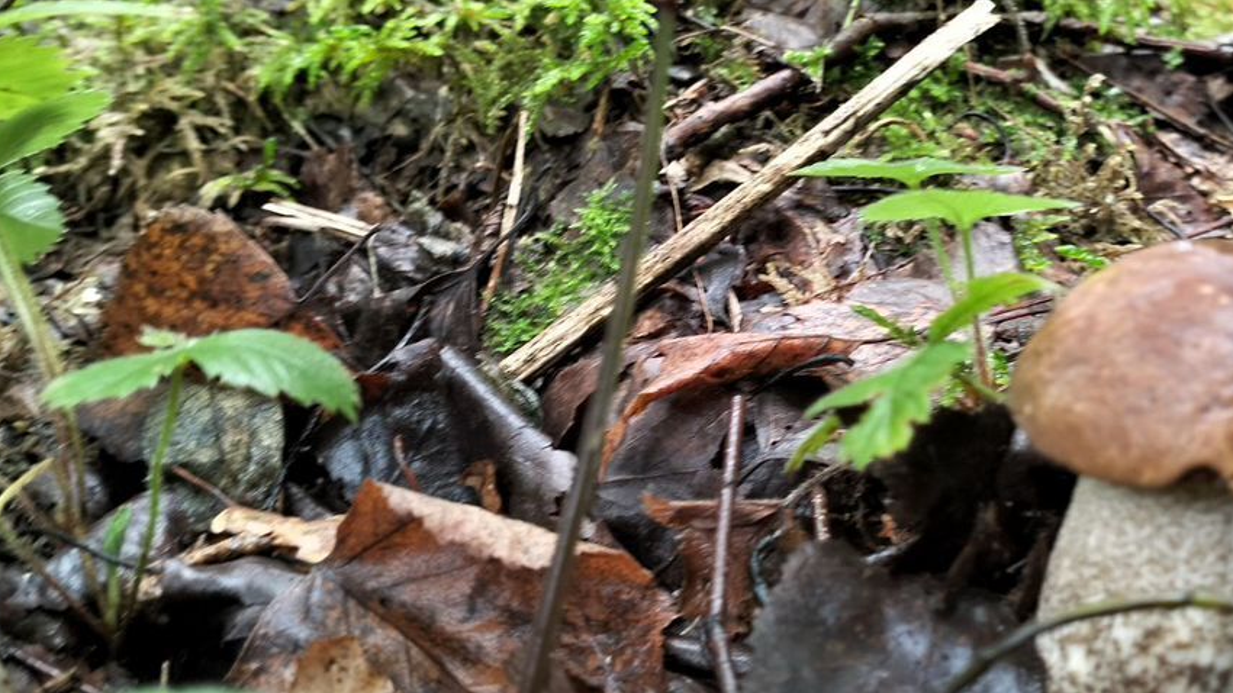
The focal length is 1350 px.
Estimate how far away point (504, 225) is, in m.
0.35
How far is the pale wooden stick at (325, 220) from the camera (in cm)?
35.5
